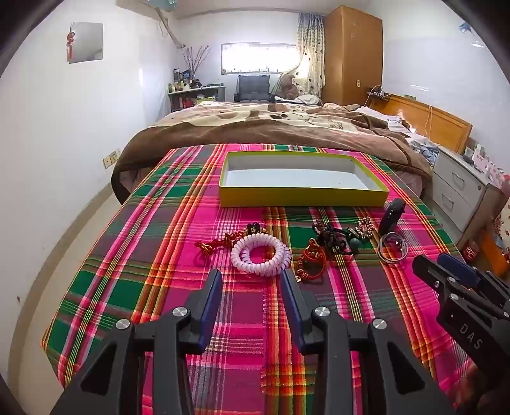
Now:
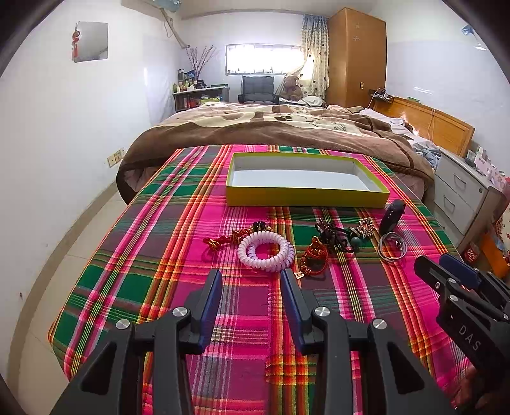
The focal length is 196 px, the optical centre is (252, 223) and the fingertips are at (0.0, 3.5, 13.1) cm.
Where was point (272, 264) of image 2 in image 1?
[267, 268]
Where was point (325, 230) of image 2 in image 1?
[322, 232]
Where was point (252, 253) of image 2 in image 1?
[246, 257]
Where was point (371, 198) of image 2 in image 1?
[370, 196]
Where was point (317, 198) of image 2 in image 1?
[314, 197]
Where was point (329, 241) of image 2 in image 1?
[327, 243]
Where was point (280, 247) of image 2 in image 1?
[275, 251]
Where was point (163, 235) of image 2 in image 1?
[154, 239]
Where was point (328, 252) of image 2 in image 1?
[326, 254]
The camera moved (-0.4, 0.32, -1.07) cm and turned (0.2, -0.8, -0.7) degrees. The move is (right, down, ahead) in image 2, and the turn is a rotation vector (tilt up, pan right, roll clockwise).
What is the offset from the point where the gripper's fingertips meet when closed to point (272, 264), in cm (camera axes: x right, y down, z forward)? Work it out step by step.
In image 1: (267, 268)
Lens distortion: small
Corrected for the turn = (267, 268) rotated by (-0.2, 0.8, 0.7) degrees = (269, 269)
Disparity in y = 269 - 264 = 5 px, too small to triangulate
Depth ≈ 19.5 cm
Right of the camera = (x - centre x) · depth / focal length = (272 - 252) · 19.5 / 196 = 2.0 cm
Down from the camera = (y - centre y) · depth / focal length = (264 - 223) · 19.5 / 196 = 4.1 cm
From the fingertips = (right, down, depth) - fingertips = (2.0, 4.1, 19.5) - (0.0, 3.5, 13.1) = (2.0, 0.6, 6.4) cm
Between the fingers? no
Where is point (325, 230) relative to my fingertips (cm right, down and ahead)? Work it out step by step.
In image 1: (322, 232)
Lens distortion: small
Corrected for the turn = (322, 232) rotated by (-0.2, 0.8, 0.7) degrees = (325, 234)
Disparity in y = 234 - 230 = 4 px, too small to triangulate
Depth ≈ 22.3 cm
Right of the camera ≈ 8.7 cm
Down from the camera ≈ 0.9 cm
From the fingertips = (right, down, depth) - fingertips = (8.7, 0.9, 22.3) - (0.0, 3.5, 13.1) = (8.7, -2.6, 9.2) cm
Between the fingers? no
